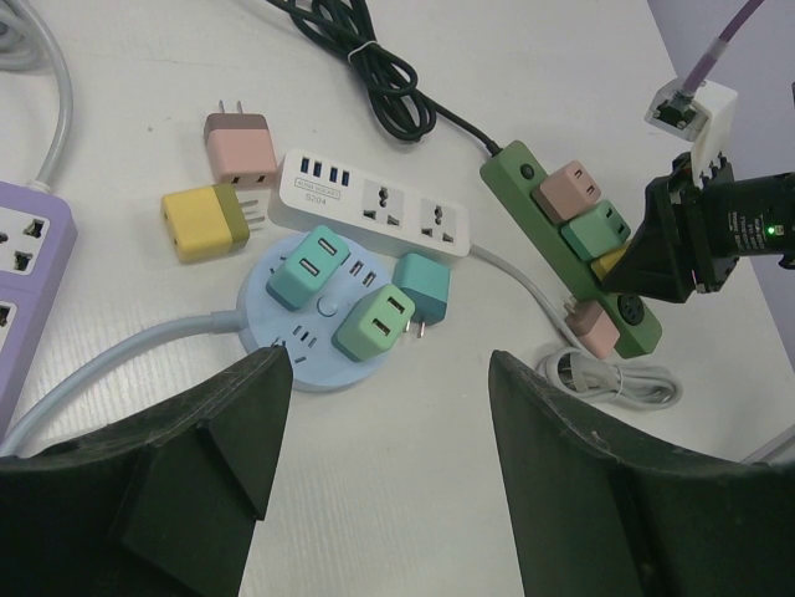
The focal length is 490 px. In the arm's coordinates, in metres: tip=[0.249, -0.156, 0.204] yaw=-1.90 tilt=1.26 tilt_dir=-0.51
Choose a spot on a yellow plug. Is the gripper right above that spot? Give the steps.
Yellow plug: pixel (205, 220)
Spot straight below the gripper: (254, 411)
Error right in the picture: about -0.048 m
Error up in the picture: about 0.112 m
Picture right, in the arm's axes = (cos(yaw), sin(yaw)) = (cos(-1.90), sin(-1.90)) = (-0.323, -0.946)
Picture up, in the arm's axes = (-sin(yaw), cos(yaw)) = (0.946, -0.323)
Move = error right * picture right + error up * picture up = -0.048 * (-0.323, -0.946) + 0.112 * (0.946, -0.323) = (0.121, 0.009) m
New position = tip + move = (0.249, -0.156) + (0.121, 0.009) = (0.370, -0.147) m
Length of the move = sqrt(0.121^2 + 0.009^2) = 0.121 m
Lined up (within 0.02 m)? 0.121 >= 0.02, so no
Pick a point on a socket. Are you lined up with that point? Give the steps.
Socket: pixel (388, 217)
Spot straight below the gripper: (254, 411)
Error right in the picture: about 0.077 m
Error up in the picture: about 0.145 m
Picture right, in the arm's axes = (cos(yaw), sin(yaw)) = (cos(-1.90), sin(-1.90)) = (-0.323, -0.946)
Picture up, in the arm's axes = (-sin(yaw), cos(yaw)) = (0.946, -0.323)
Move = error right * picture right + error up * picture up = 0.077 * (-0.323, -0.946) + 0.145 * (0.946, -0.323) = (0.112, -0.120) m
New position = tip + move = (0.249, -0.156) + (0.112, -0.120) = (0.361, -0.276) m
Length of the move = sqrt(0.112^2 + (-0.120)^2) = 0.164 m
Lined up (within 0.02 m)? 0.164 >= 0.02, so no
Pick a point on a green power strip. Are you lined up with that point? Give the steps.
Green power strip: pixel (512, 173)
Spot straight below the gripper: (254, 411)
Error right in the picture: about 0.204 m
Error up in the picture: about 0.224 m
Picture right, in the arm's axes = (cos(yaw), sin(yaw)) = (cos(-1.90), sin(-1.90)) = (-0.323, -0.946)
Picture up, in the arm's axes = (-sin(yaw), cos(yaw)) = (0.946, -0.323)
Move = error right * picture right + error up * picture up = 0.204 * (-0.323, -0.946) + 0.224 * (0.946, -0.323) = (0.146, -0.265) m
New position = tip + move = (0.249, -0.156) + (0.146, -0.265) = (0.395, -0.421) m
Length of the move = sqrt(0.146^2 + (-0.265)^2) = 0.303 m
Lined up (within 0.02 m)? 0.303 >= 0.02, so no
